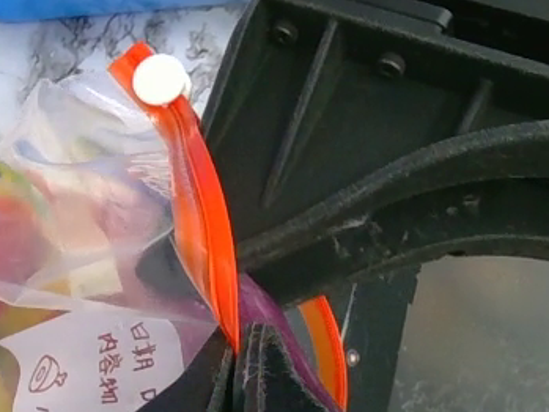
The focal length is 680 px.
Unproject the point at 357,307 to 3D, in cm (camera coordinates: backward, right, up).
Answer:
(-51.8, 6.4, -7.8)

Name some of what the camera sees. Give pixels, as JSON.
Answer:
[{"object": "white slider", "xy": [161, 76]}]

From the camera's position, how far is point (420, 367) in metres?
0.543

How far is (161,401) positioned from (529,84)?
0.104 meters

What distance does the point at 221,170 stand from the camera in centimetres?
17.6

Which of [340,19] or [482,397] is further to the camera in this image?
[482,397]

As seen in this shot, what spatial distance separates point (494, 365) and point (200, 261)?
512 millimetres

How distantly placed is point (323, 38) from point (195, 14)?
1.192ft

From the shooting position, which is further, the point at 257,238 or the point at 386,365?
the point at 386,365

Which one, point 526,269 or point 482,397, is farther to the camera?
point 526,269

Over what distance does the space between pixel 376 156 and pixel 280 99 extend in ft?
0.098

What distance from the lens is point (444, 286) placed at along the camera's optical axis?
1.932 ft

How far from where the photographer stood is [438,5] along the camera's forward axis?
16.8 centimetres

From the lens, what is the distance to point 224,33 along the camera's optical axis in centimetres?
52.0

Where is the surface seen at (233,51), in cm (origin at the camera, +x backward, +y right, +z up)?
(-17.7, -1.0, 3.9)

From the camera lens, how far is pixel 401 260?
0.203 meters

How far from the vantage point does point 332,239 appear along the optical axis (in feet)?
0.647

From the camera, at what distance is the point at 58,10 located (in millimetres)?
418
